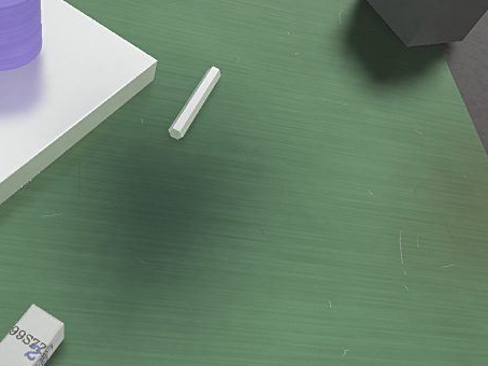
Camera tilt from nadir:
40 degrees
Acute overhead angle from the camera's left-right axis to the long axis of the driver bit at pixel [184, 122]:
71 degrees
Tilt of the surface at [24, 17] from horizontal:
90 degrees
